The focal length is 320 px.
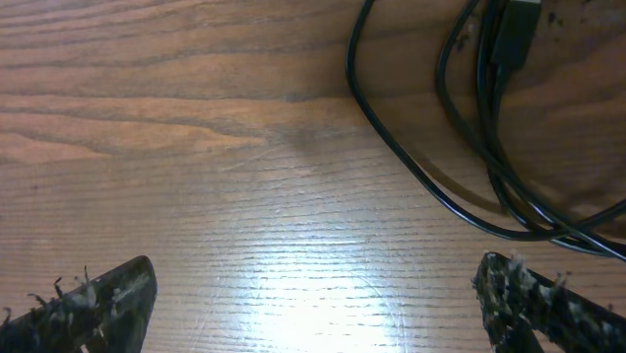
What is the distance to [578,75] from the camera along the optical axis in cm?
14.3

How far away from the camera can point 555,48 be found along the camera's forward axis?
144 millimetres

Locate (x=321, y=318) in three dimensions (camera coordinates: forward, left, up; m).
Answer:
(0.177, -0.005, -0.079)

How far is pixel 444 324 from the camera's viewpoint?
165mm

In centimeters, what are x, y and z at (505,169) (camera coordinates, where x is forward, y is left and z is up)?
(14.6, -8.8, 0.3)

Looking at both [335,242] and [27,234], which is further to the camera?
[27,234]

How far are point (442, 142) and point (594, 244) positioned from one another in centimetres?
7.6

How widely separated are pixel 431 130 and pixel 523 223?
6.0cm

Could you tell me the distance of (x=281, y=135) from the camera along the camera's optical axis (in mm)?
172

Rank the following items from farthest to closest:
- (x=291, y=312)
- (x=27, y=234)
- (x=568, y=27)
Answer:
1. (x=27, y=234)
2. (x=291, y=312)
3. (x=568, y=27)

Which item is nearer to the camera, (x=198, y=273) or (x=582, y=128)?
(x=582, y=128)

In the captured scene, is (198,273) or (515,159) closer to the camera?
(515,159)

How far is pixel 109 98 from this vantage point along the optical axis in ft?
0.62

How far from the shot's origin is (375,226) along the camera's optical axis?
16.7 cm

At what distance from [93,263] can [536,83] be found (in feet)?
0.89

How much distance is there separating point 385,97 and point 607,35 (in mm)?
98

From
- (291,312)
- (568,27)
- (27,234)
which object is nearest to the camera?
(568,27)

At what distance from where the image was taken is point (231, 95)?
17.5cm

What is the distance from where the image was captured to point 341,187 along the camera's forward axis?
16.8 centimetres

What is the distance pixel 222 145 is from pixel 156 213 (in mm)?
60

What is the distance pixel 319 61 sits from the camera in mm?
164

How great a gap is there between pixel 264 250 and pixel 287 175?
0.149ft

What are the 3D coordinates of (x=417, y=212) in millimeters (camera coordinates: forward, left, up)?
(162, -53, -18)
